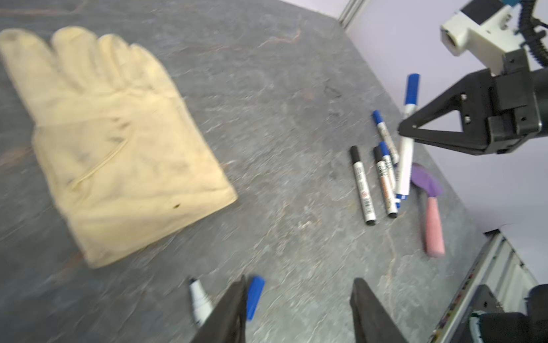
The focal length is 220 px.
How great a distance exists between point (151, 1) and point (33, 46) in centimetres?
18.4

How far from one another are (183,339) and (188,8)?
44.3cm

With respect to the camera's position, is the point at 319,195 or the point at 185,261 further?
the point at 319,195

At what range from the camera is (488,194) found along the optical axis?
497 mm

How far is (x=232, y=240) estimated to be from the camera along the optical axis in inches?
9.62

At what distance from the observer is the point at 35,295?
17.5 centimetres

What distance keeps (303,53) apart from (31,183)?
467 mm

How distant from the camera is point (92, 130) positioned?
0.762 feet

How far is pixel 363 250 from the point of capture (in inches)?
12.11

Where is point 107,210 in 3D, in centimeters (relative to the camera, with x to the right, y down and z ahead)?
(-14.1, 3.1, 20.8)

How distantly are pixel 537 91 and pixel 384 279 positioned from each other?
25.1cm

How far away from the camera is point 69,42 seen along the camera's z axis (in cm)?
26.3

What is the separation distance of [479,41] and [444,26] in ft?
0.120

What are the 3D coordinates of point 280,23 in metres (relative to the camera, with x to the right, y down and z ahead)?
(0.017, -0.319, 0.511)

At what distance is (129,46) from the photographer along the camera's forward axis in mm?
290

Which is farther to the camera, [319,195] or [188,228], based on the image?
[319,195]

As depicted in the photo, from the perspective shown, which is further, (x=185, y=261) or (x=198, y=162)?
(x=198, y=162)

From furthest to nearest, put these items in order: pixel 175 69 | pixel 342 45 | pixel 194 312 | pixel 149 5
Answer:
1. pixel 342 45
2. pixel 149 5
3. pixel 175 69
4. pixel 194 312

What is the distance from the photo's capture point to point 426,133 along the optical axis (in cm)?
22.2

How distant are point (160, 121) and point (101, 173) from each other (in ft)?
0.256

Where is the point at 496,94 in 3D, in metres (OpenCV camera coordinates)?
(0.183, -0.059, 0.166)

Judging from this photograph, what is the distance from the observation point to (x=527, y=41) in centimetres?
18.6

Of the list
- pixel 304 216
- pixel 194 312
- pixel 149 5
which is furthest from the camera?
pixel 149 5
